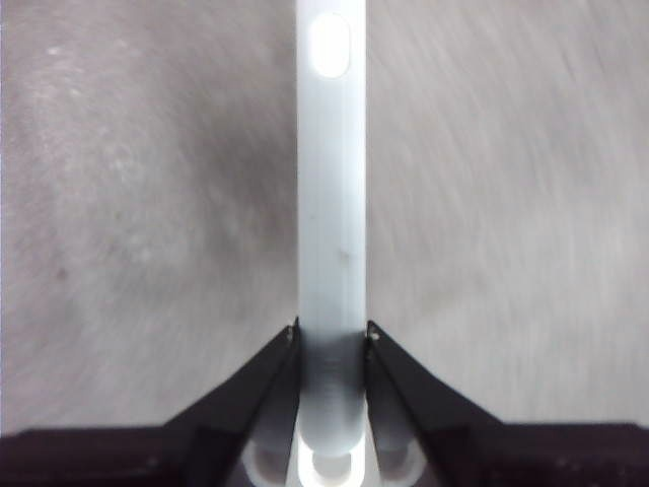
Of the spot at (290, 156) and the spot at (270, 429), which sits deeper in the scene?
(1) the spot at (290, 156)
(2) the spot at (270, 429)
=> (1)
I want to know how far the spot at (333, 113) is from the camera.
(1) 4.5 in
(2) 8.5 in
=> (1)
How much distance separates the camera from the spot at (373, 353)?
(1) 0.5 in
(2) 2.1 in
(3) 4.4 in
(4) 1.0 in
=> (3)
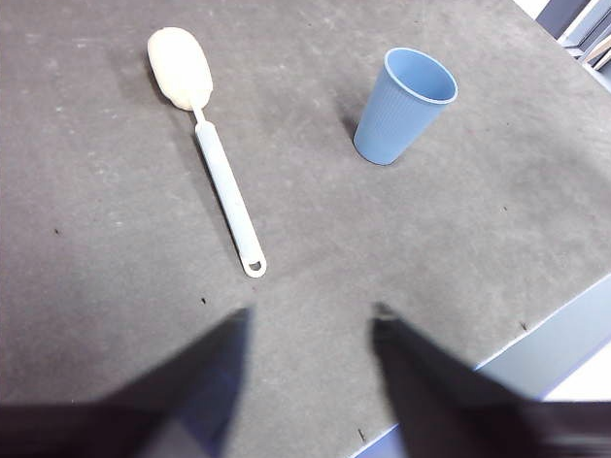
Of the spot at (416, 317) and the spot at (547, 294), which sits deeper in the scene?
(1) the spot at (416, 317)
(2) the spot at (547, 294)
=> (2)
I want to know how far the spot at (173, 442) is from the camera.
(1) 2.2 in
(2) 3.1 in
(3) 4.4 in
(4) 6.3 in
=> (2)
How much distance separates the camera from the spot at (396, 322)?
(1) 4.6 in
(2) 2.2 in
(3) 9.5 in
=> (1)
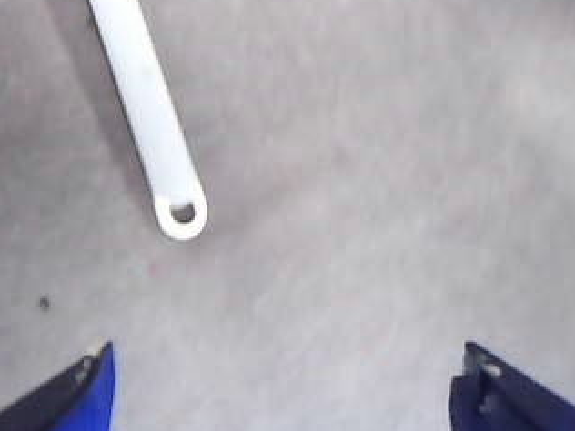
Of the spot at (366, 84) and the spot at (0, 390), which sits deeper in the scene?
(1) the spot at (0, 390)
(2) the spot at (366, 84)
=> (2)
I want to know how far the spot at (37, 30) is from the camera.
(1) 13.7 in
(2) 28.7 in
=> (1)
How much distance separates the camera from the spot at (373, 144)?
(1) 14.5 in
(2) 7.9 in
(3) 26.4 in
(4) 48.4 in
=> (1)
